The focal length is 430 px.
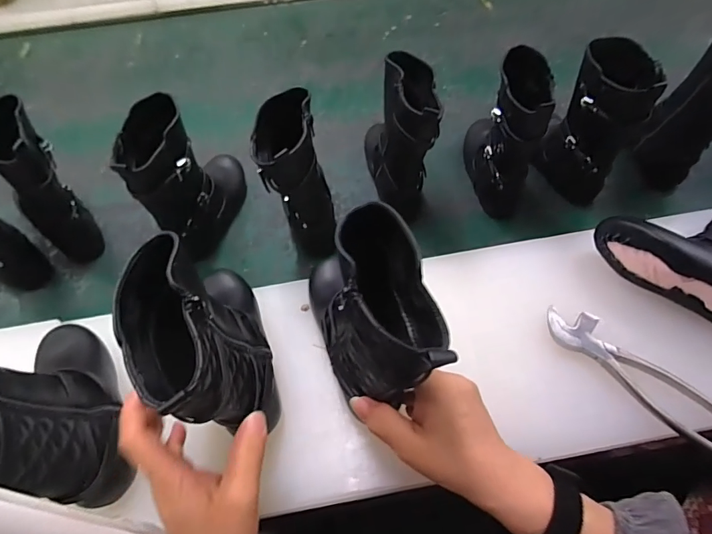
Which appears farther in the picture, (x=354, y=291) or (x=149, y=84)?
(x=149, y=84)

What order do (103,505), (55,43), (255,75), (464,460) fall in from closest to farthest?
(464,460) < (103,505) < (255,75) < (55,43)

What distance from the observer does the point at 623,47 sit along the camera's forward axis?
490 mm

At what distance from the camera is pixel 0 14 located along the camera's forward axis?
1.06 metres

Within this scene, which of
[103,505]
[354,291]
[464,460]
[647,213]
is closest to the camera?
[354,291]

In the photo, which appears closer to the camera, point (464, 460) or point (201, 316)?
point (201, 316)

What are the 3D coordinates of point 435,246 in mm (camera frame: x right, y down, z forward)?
(111, -28, 598)

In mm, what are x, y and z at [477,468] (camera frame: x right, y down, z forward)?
(86, 142, 302)

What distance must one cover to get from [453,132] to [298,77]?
1.143 feet

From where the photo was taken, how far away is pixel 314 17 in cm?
103.2

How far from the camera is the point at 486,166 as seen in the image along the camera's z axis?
0.59m

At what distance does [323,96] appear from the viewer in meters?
0.82

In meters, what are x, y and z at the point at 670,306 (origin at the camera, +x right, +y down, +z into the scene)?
(0.343, 0.043, 0.460)

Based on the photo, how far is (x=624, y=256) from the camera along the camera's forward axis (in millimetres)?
467

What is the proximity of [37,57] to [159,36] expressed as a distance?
0.27 meters

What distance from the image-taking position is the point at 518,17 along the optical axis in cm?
101.4

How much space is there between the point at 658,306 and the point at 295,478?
0.43 m

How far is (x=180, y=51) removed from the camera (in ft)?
3.17

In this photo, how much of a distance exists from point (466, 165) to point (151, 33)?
82.8 cm

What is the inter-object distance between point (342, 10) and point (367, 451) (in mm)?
1022

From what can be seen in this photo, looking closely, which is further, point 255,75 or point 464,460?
point 255,75

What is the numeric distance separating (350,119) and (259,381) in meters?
0.54

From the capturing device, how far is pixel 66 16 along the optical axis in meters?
1.04
